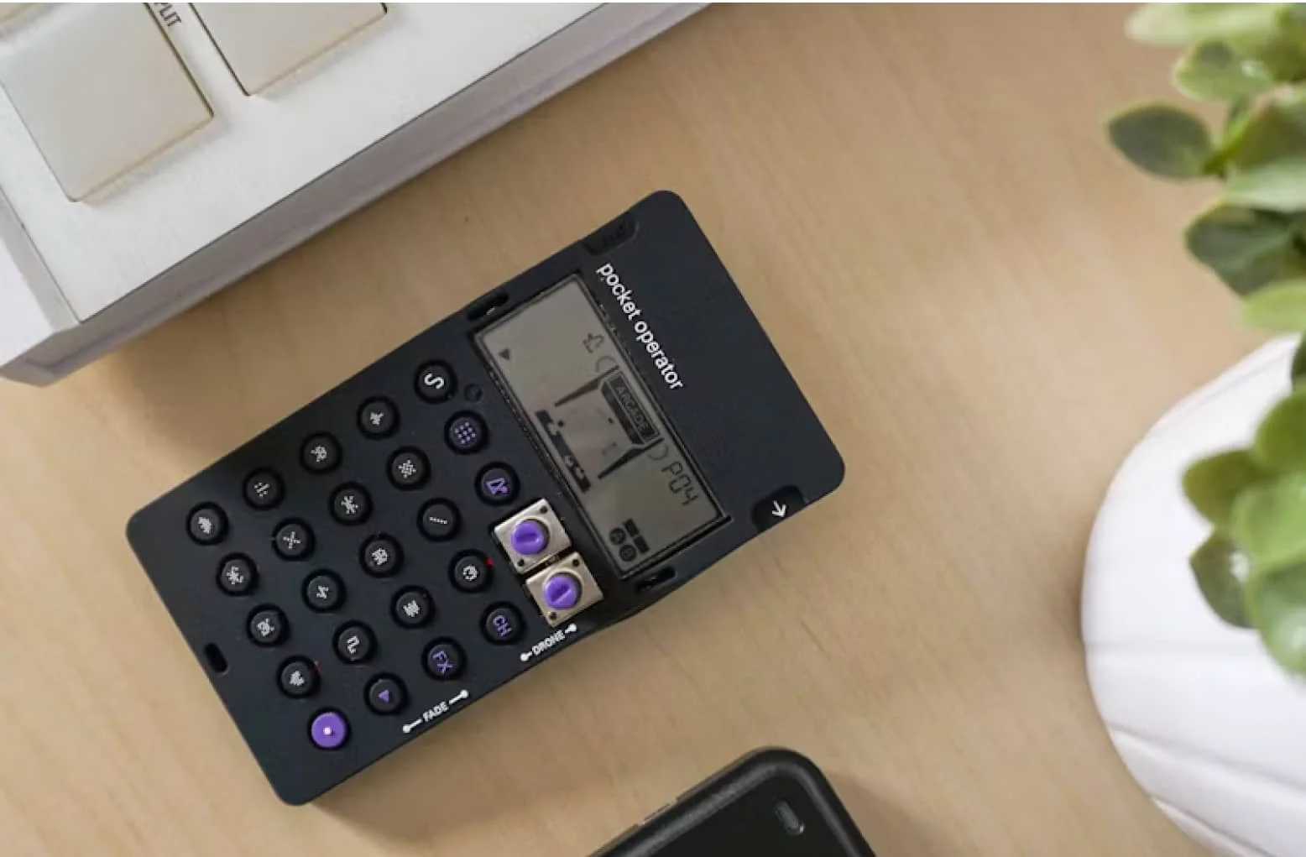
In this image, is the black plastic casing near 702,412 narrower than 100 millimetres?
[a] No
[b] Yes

b

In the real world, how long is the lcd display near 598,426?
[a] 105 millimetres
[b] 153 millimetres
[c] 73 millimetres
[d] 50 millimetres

d

